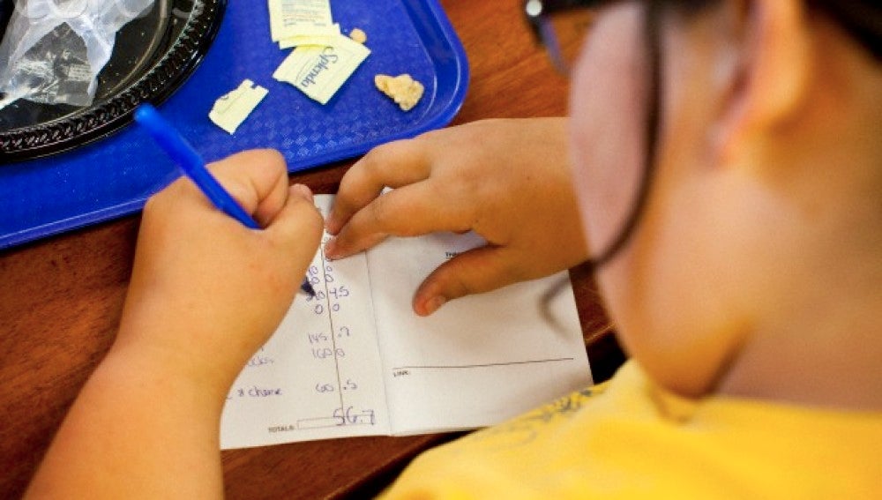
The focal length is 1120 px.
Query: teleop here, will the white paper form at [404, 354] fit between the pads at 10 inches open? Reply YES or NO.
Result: YES
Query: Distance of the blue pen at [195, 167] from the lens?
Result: Approximately 22.1 inches
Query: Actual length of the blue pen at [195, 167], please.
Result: Approximately 5.0 inches
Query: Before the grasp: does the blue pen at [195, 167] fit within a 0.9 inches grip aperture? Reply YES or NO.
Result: YES
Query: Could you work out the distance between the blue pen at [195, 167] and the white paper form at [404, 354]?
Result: Approximately 6.5 inches
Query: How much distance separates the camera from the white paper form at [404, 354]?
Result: Approximately 25.3 inches
